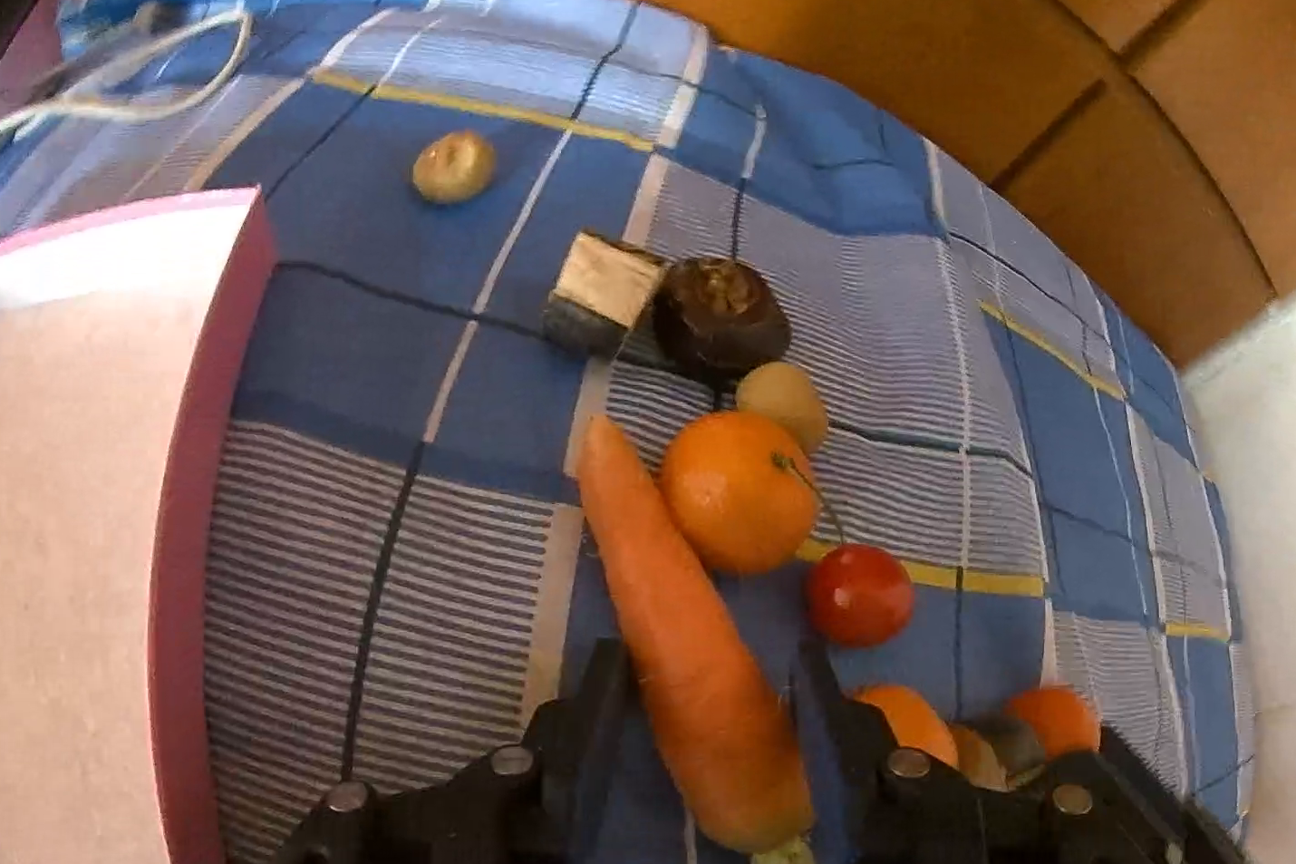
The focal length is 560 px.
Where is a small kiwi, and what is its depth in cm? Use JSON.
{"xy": [785, 403], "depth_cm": 14.9}
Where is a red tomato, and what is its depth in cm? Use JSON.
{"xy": [858, 596], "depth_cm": 13.8}
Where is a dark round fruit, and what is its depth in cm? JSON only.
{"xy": [720, 318], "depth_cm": 15.3}
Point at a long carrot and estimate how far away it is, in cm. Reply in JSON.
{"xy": [684, 630], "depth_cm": 11.4}
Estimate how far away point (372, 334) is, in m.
0.13
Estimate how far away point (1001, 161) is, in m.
0.32
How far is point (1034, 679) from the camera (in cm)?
16.8
